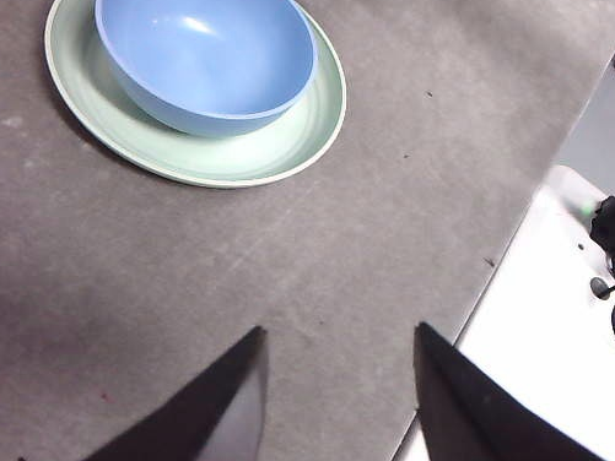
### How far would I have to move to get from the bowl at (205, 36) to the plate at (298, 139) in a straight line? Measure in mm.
Somewhere around 102 mm.

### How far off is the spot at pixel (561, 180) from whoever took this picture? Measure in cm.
Approximately 49.6 cm.

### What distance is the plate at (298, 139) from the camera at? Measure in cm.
I'd estimate 40.6 cm.

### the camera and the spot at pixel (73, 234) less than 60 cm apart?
yes

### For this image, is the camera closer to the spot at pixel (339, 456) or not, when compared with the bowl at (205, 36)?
yes

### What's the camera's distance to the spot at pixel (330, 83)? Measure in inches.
Looks like 16.9 in.

